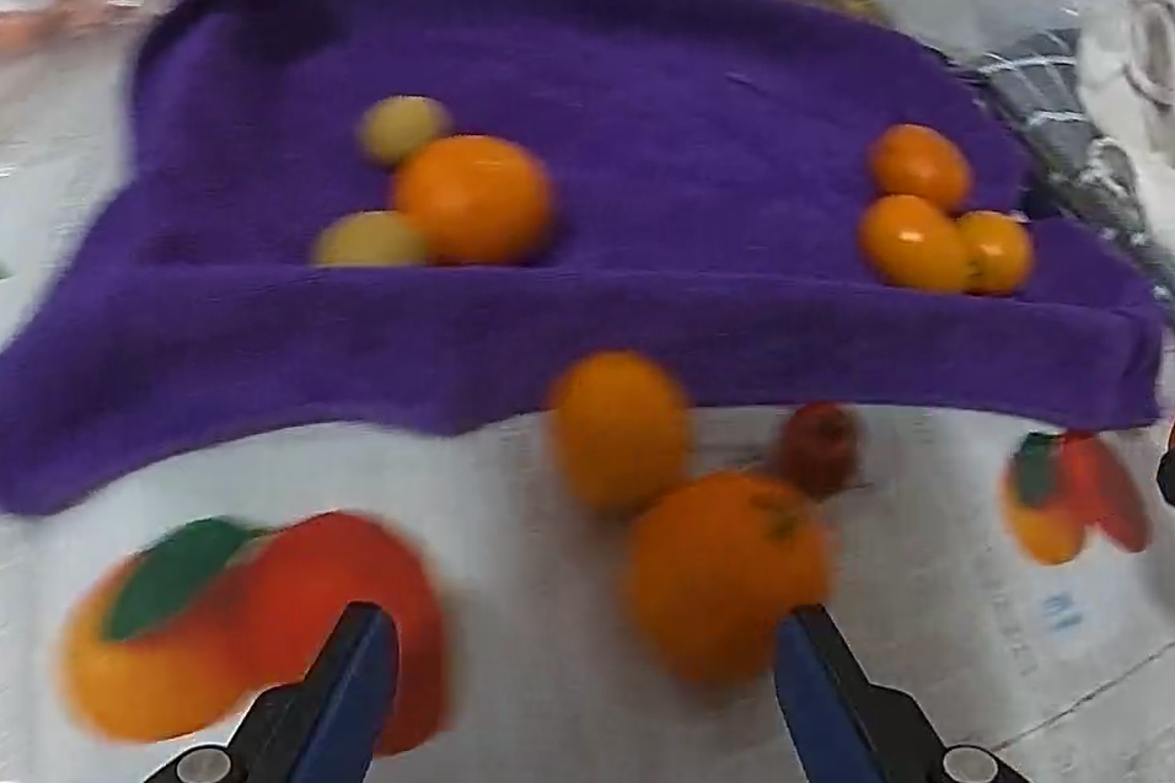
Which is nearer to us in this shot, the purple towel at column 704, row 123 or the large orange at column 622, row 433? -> the large orange
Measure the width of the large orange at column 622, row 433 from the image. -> roughly 3 centimetres
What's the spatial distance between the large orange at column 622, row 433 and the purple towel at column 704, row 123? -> roughly 18 centimetres
